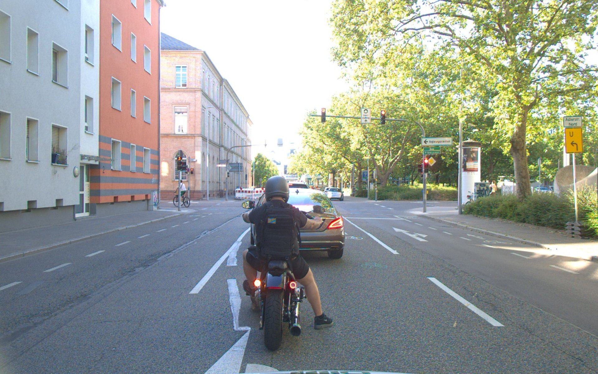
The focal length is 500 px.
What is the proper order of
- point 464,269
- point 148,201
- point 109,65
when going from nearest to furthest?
1. point 464,269
2. point 109,65
3. point 148,201

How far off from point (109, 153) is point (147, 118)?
6.99 meters

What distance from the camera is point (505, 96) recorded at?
63.1ft

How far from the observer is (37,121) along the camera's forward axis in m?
16.5

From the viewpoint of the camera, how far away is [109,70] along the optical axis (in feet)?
74.9

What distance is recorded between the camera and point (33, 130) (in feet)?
54.3

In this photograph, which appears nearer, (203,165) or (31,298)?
(31,298)

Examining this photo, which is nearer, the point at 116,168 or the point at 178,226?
the point at 178,226

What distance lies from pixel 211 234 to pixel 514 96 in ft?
43.6

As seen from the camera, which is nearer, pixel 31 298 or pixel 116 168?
pixel 31 298

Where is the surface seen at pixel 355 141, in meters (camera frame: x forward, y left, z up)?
(58.57, -6.00, 4.67)

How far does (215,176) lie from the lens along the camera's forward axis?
57.4 meters

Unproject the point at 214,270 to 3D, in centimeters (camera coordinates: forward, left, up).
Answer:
(914, 163, -150)

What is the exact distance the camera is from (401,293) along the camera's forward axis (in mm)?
7235

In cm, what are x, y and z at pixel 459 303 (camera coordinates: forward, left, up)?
(674, -208, -152)

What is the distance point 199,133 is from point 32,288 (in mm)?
41244

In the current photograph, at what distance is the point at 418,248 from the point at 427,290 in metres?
5.02

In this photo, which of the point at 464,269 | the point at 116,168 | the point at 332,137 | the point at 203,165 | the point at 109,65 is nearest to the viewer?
the point at 464,269

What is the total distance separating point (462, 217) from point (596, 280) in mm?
15731

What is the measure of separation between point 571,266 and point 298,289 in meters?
7.85

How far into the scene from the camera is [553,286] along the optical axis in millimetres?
7956

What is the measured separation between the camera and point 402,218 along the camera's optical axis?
25.2 meters

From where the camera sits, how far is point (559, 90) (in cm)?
2105
